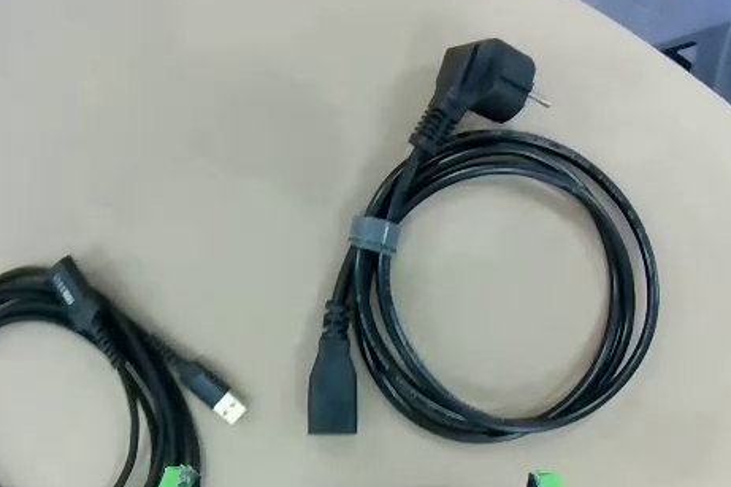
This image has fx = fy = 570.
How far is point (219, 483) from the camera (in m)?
0.273
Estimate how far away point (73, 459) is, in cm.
26.8
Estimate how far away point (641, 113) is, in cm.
26.9
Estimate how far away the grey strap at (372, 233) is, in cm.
24.8
